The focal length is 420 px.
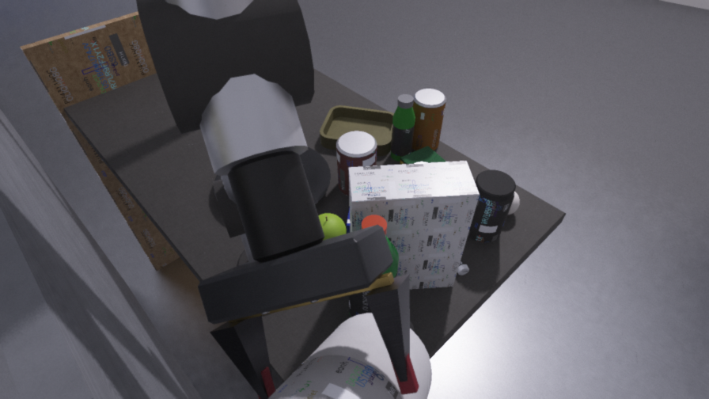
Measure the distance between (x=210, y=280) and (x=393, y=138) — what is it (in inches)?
25.72

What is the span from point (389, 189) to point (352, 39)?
2.481m

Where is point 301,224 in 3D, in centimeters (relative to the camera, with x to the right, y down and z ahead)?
(-3.1, 1.5, 25.1)

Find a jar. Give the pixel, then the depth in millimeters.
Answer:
(491,205), 672 millimeters

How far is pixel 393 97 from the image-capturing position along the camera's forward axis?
231.3 cm

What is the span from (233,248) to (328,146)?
1.026 feet

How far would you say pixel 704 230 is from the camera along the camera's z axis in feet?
5.411

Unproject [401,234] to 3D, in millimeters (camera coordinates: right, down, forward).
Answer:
(64, 48, 578)

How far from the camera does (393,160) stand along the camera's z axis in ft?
2.953

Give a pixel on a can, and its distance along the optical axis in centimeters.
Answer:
(354, 155), 74.6 centimeters

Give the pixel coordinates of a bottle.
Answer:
[403, 127]

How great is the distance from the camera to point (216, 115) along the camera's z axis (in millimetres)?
243

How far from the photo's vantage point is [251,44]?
0.237 metres

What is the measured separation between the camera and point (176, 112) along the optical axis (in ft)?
0.792

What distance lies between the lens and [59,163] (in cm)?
196.1

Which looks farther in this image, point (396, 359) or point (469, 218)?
point (469, 218)

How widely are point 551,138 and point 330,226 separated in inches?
67.66

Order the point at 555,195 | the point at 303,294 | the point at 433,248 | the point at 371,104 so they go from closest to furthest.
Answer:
the point at 303,294 → the point at 433,248 → the point at 371,104 → the point at 555,195

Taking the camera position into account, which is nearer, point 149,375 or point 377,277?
point 377,277

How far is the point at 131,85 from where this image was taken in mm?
1116
